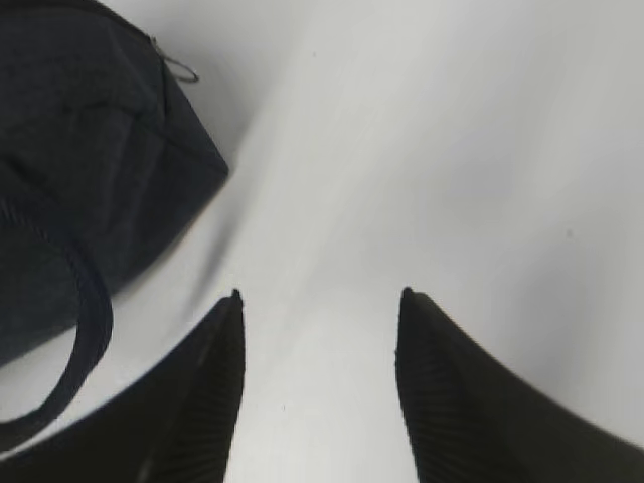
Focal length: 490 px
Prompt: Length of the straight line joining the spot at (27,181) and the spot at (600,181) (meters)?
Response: About 0.317 meters.

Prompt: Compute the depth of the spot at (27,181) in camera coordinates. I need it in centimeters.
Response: Roughly 19.3 centimeters.

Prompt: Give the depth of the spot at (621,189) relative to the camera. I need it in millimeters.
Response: The spot at (621,189) sits about 316 millimeters away.

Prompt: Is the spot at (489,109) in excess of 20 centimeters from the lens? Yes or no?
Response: Yes

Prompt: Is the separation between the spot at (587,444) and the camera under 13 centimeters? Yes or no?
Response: Yes

